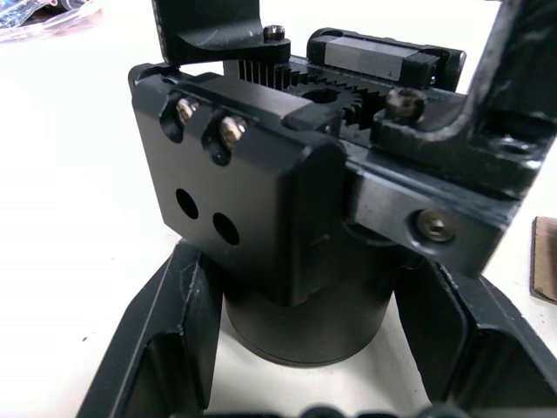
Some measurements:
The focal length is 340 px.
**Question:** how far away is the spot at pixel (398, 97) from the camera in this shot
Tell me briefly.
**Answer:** Seen from the camera, the spot at pixel (398, 97) lies at a depth of 5.3 centimeters.

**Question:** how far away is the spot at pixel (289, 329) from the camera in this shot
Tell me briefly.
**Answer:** Seen from the camera, the spot at pixel (289, 329) lies at a depth of 7.9 centimeters.

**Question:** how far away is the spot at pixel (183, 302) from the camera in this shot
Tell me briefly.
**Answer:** Seen from the camera, the spot at pixel (183, 302) lies at a depth of 6.2 centimeters.

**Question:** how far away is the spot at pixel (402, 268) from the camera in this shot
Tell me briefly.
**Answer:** Seen from the camera, the spot at pixel (402, 268) lies at a depth of 8.1 centimeters.

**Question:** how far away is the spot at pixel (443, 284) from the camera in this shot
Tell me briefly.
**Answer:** Seen from the camera, the spot at pixel (443, 284) lies at a depth of 6.6 centimeters.

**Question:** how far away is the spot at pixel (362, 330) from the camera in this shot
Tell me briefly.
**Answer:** Seen from the camera, the spot at pixel (362, 330) lies at a depth of 8.2 centimeters.

